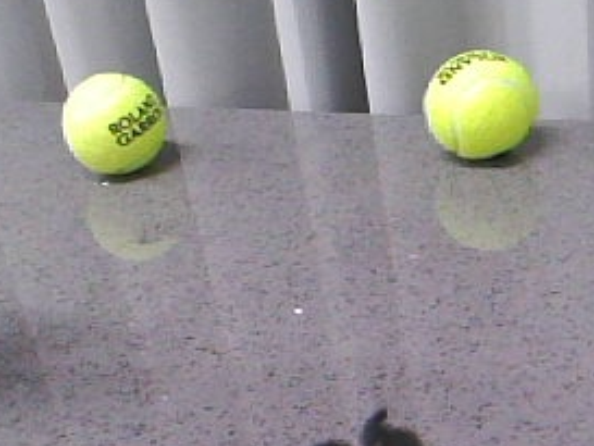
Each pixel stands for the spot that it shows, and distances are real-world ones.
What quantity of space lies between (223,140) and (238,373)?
30.2 centimetres

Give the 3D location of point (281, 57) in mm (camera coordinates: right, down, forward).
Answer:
(-12, -129, 834)

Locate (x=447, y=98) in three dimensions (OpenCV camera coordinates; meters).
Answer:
(0.090, -0.075, 0.640)

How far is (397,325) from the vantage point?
1.663 feet

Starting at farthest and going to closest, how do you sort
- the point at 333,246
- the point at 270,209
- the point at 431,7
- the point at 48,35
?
the point at 48,35 → the point at 431,7 → the point at 270,209 → the point at 333,246

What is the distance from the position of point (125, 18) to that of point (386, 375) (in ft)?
1.635

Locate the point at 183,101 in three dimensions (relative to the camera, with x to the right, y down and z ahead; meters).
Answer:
(-0.090, -0.097, 0.860)

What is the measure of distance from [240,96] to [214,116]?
0.169ft

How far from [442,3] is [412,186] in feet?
0.552

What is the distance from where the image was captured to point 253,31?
0.829 m

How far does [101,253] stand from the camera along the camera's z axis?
629mm

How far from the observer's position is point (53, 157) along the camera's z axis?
786 millimetres

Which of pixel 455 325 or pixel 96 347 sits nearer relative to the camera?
pixel 455 325

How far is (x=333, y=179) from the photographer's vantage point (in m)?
0.672

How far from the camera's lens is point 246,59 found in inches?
33.11

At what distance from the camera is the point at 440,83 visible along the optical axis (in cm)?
64.6

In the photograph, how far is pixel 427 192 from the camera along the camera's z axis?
24.98 inches

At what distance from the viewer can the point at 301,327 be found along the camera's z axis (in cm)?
51.9

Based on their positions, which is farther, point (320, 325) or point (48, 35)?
point (48, 35)

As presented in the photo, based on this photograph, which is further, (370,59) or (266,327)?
(370,59)

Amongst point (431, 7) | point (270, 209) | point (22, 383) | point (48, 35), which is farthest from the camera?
point (48, 35)

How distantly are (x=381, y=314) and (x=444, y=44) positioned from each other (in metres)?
0.301

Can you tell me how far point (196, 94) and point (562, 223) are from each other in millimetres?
377
